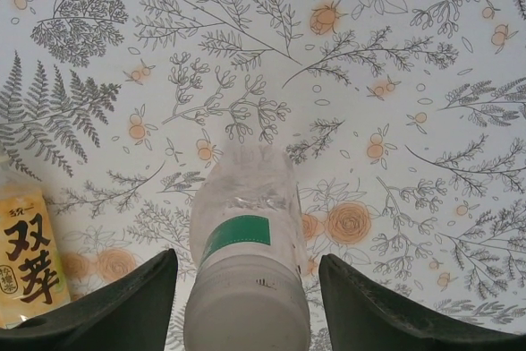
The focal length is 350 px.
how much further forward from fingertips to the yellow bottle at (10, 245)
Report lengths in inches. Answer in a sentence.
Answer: Moving straight along its axis, the tool tip reaches the level of the yellow bottle at (10, 245) after 3 inches.
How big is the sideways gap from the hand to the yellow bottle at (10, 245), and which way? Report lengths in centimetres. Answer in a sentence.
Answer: Lining my fingers up with the yellow bottle at (10, 245) takes a sideways move of 18 centimetres left.
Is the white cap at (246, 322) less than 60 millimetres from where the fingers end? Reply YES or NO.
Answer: YES
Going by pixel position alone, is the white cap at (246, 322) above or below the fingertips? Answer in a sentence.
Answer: The white cap at (246, 322) appears below the fingertips in the camera image.
